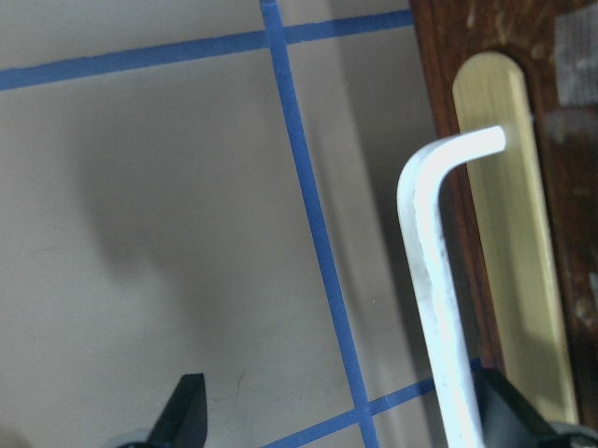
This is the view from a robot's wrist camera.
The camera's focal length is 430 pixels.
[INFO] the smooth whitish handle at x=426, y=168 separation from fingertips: 85 millimeters
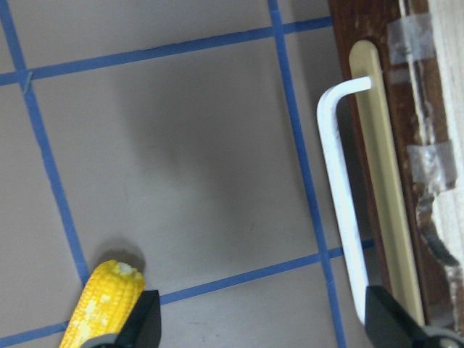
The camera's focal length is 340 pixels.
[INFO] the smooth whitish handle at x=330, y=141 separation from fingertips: 132 millimeters
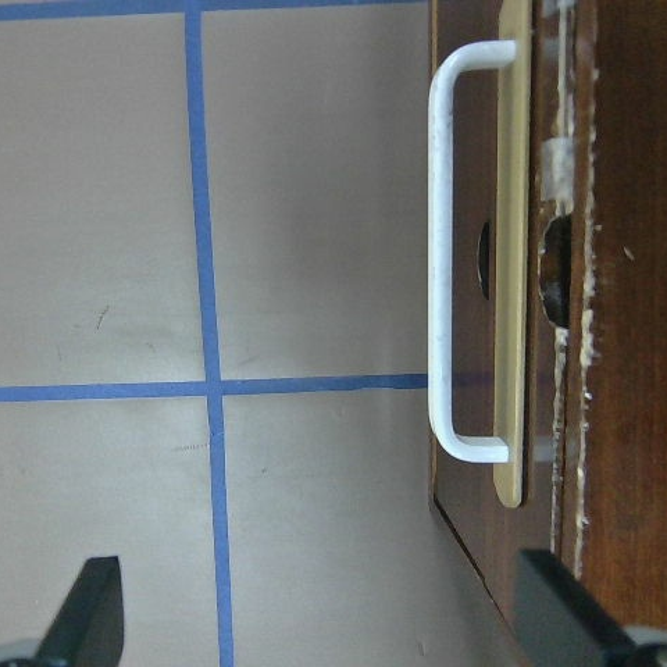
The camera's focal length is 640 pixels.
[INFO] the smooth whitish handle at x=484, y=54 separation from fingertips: 195 millimeters
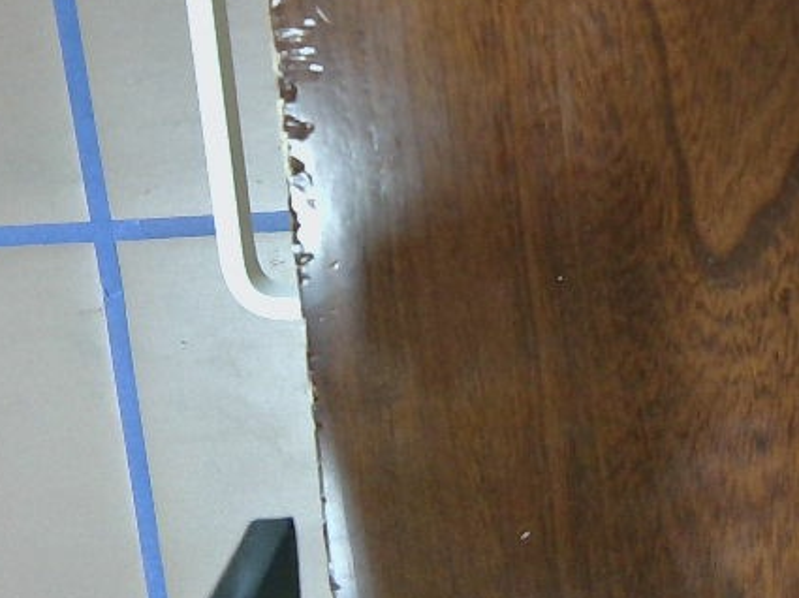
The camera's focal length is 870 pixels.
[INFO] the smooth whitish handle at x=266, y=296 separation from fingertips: 130 millimeters
